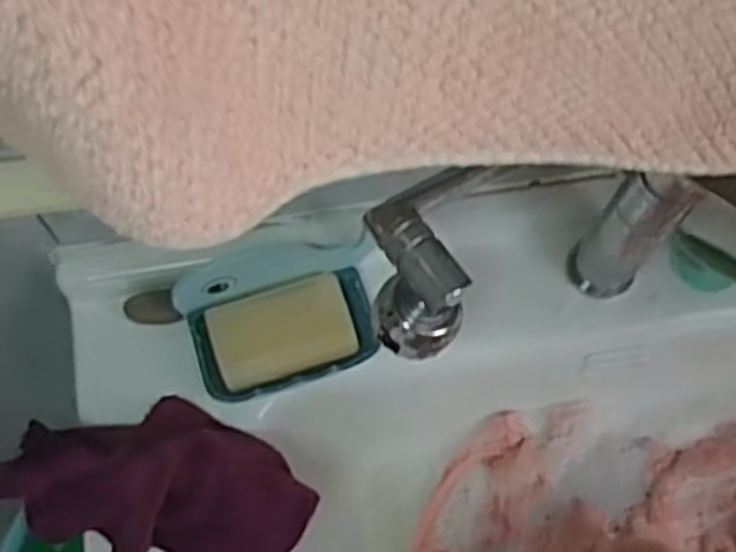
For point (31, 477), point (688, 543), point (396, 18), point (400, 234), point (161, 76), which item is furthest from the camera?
point (688, 543)

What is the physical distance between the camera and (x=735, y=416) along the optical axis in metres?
0.745

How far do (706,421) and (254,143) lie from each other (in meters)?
0.614

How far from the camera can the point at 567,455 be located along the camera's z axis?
0.712 m

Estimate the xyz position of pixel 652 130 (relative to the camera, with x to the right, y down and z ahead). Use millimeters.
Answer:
(99, -50, 303)

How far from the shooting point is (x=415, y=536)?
0.702 m

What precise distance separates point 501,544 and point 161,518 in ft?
0.932

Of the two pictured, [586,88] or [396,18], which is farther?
[586,88]

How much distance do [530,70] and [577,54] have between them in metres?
0.014

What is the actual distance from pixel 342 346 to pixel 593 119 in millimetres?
362

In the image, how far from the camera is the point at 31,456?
56.5 centimetres

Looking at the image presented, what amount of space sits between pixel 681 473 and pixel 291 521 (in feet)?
1.118

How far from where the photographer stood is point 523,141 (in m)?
0.296

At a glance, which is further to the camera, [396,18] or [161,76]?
[396,18]

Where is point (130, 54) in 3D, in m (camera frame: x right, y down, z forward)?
(-0.051, -0.047, 0.188)

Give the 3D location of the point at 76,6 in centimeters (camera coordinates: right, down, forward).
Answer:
(-5.7, -5.3, 17.2)

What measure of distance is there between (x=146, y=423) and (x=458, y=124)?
0.388 meters

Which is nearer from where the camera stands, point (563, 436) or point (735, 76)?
point (735, 76)

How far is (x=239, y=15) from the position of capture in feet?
0.698

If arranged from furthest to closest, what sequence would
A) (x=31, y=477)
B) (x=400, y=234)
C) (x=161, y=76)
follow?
(x=31, y=477)
(x=400, y=234)
(x=161, y=76)

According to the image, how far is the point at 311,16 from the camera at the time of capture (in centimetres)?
22.5

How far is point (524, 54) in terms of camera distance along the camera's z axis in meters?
0.261

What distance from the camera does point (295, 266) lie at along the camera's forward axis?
0.627 meters
